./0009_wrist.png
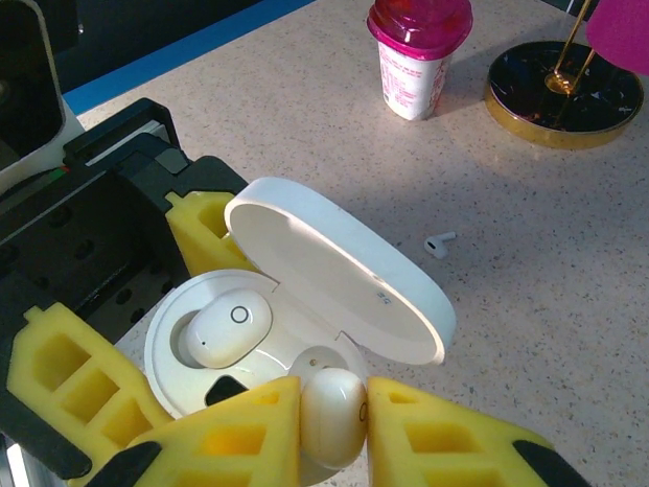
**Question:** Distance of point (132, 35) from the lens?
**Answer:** around 56.3 cm

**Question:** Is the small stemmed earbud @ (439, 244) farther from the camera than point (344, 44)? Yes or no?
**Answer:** no

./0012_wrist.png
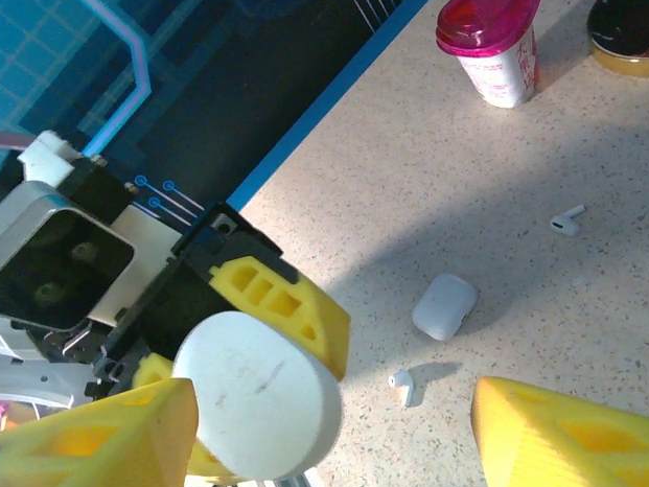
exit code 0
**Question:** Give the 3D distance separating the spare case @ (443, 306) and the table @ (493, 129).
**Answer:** around 21.8 cm

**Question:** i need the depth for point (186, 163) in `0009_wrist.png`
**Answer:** around 12.3 cm

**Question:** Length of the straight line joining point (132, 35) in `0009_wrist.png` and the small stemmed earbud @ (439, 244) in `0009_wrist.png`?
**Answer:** around 50.9 cm

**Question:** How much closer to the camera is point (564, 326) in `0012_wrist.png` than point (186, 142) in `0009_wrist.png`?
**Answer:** 15.3 cm

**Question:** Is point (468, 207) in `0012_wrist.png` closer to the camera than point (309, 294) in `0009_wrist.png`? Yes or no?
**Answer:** no

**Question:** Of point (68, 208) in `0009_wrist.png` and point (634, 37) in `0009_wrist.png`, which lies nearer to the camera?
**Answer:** point (68, 208) in `0009_wrist.png`

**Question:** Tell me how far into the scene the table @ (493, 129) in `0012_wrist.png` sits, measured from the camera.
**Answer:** around 45.1 cm

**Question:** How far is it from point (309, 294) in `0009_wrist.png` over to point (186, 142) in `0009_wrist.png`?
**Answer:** around 41.5 cm

